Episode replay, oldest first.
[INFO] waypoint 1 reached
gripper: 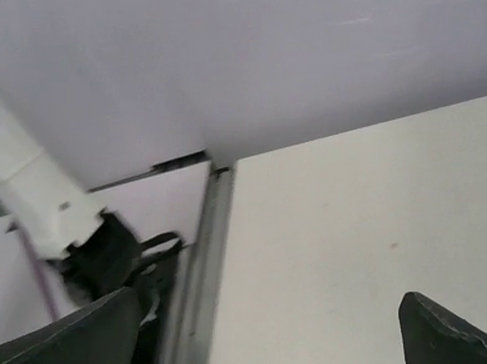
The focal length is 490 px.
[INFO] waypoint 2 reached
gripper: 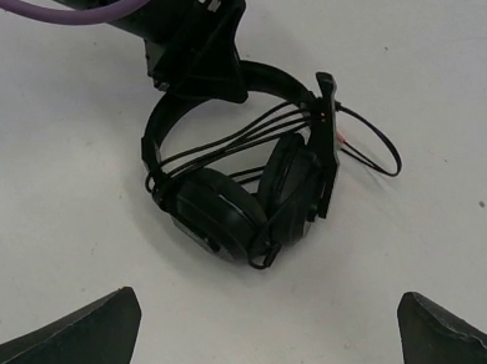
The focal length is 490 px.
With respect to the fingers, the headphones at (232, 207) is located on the left.
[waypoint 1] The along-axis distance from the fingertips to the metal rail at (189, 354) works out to 16.4 centimetres.
